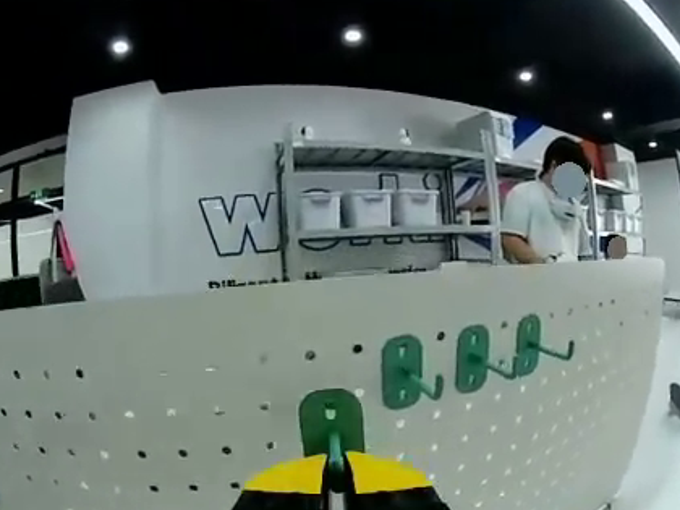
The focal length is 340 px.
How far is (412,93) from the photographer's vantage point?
3.071 meters

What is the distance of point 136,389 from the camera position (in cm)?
14.7

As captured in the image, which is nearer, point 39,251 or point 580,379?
point 580,379

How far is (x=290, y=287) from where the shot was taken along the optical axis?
6.63 inches

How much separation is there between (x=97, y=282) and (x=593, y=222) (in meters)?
4.357

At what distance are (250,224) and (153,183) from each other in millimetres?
819

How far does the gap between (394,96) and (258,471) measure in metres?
3.189

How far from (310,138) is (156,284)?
1472 mm

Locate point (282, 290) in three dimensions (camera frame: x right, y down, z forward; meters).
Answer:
(-0.028, 0.017, 0.168)

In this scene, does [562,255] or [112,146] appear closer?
[562,255]

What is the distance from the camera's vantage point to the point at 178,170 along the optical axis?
2351mm

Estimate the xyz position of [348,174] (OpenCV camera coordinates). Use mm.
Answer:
(74, -659, 2732)

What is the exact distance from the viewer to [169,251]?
2.335 metres

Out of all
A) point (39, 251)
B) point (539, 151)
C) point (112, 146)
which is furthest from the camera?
point (539, 151)

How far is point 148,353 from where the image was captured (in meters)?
0.149

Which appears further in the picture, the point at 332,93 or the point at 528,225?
the point at 332,93

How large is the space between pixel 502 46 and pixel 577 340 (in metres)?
3.221

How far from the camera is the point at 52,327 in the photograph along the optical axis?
13.4 centimetres

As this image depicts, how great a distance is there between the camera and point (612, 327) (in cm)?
24.6

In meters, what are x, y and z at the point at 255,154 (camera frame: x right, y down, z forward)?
(-0.647, -0.787, 2.520)

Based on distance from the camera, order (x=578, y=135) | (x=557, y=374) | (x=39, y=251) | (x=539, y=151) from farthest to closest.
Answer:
(x=578, y=135) → (x=539, y=151) → (x=39, y=251) → (x=557, y=374)

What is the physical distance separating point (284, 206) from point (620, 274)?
245.5 cm

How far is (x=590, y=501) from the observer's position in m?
0.268
